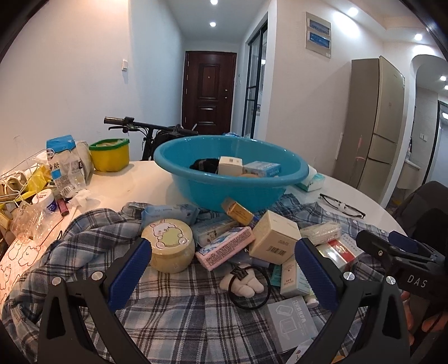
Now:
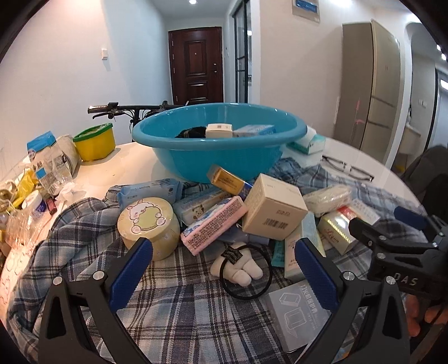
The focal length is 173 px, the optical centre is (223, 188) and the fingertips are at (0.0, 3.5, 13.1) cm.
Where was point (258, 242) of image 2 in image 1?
[259, 265]
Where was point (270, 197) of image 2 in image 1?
[274, 230]
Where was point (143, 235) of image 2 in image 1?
[167, 251]
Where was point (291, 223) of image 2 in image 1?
[289, 251]
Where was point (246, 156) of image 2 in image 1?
[255, 193]
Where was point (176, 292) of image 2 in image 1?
[189, 300]
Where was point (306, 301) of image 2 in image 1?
[297, 313]
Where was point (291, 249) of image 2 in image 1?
[287, 272]
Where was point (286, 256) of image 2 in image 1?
[282, 277]
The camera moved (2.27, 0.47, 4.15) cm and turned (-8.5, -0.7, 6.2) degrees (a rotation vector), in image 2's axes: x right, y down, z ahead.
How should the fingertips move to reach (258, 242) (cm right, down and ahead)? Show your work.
Match in image 1: (259, 265)
Lens distortion: too large to triangulate
Depth by eye ≈ 18.3 cm
Right of the camera ≈ 3.8 cm
Down from the camera ≈ 5.9 cm
From the fingertips = (right, down, depth) - fingertips = (3.8, 5.9, 18.3) - (0.0, 3.5, 13.1) = (3.8, 2.4, 5.2) cm
Between the fingers? no
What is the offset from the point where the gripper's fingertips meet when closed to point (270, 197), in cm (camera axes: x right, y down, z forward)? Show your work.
Match in image 1: (274, 230)
Lens distortion: small
Corrected for the turn = (274, 230) rotated by (8.5, 0.7, -6.2) degrees = (278, 198)
Shift in x = 278 - 270 = 8 px, too small to triangulate
Depth by eye ≈ 14.8 cm
Right of the camera = (x - centre x) * depth / focal length = (270 - 223) * 14.8 / 173 = 4.0 cm
Down from the camera = (y - centre y) * depth / focal length = (197 - 188) * 14.8 / 173 = 0.8 cm
From the fingertips = (right, down, depth) - fingertips = (4.0, 0.8, 14.8) - (0.0, 3.5, 13.1) = (4.0, -2.7, 1.7) cm
Between the fingers? no
